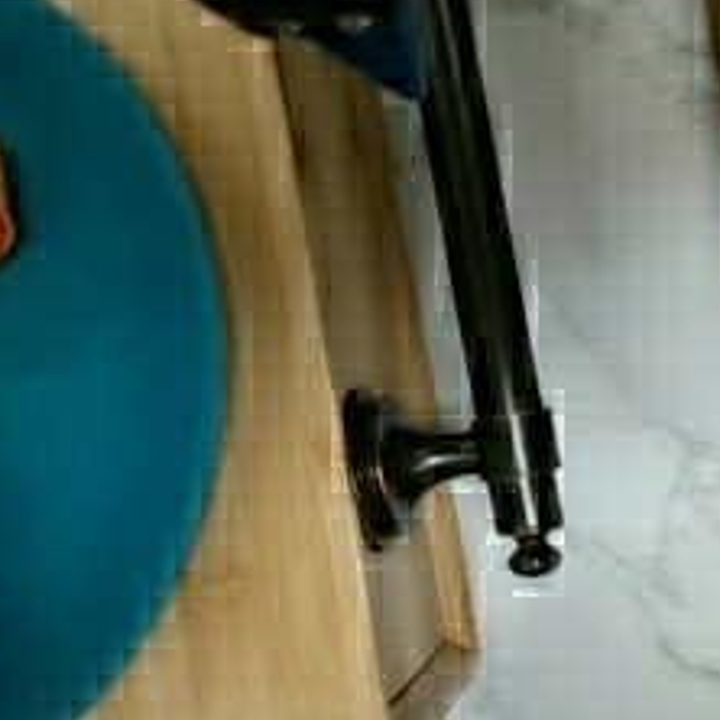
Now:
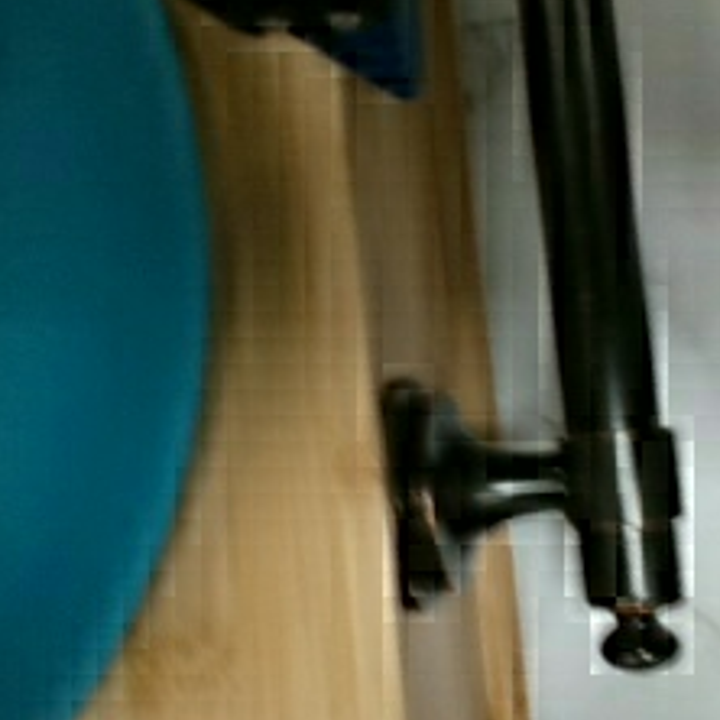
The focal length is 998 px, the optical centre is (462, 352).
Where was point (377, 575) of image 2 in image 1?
[347, 532]
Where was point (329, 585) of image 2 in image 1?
[315, 534]
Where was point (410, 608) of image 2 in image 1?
[375, 550]
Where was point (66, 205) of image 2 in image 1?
[117, 293]
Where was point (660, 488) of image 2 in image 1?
[542, 449]
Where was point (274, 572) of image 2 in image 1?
[278, 528]
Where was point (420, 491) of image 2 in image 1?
[373, 467]
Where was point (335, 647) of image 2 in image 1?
[323, 574]
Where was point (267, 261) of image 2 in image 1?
[256, 320]
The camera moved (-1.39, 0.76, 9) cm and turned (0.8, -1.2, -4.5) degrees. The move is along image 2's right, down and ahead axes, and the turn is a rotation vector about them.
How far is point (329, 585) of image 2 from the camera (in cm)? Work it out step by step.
In image 1: (315, 534)
Lens distortion: small
Corrected for the turn = (315, 534) rotated by (-0.8, 1.2, 4.5) degrees = (322, 537)
Disparity in y = 537 − 585 = -48 px
Pixels from centre = 537 − 352 = 185 px
Depth = (focal length × move down − pixels from centre × move ahead) ÷ disparity = (998 × 0.76 − 185 × 9) ÷ (-48) = (758.48 − 1665) ÷ (-48) = -906.52 ÷ (-48) = 18.9 cm
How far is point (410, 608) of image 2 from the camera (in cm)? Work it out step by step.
In image 1: (375, 550)
Lens distortion: small
Corrected for the turn = (375, 550) rotated by (-0.8, 1.2, 4.5) degrees = (380, 558)
Disparity in y = 558 − 608 = -50 px
Pixels from centre = 558 − 352 = 206 px
Depth = (focal length × move down − pixels from centre × move ahead) ÷ disparity = (998 × 0.76 − 206 × 9) ÷ (-50) = (758.48 − 1854) ÷ (-50) = -1095.52 ÷ (-50) = 21.9 cm
